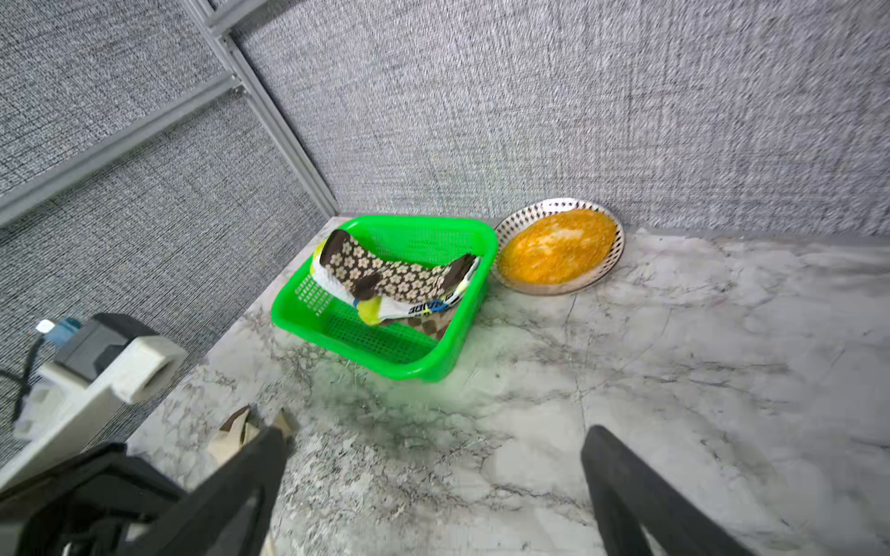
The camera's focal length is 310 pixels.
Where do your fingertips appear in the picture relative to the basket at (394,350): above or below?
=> Below.
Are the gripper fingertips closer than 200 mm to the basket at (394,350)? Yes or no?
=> No.
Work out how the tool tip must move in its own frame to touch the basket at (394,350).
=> Left by 69 mm, down by 257 mm and forward by 347 mm.
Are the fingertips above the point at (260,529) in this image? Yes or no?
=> Yes.
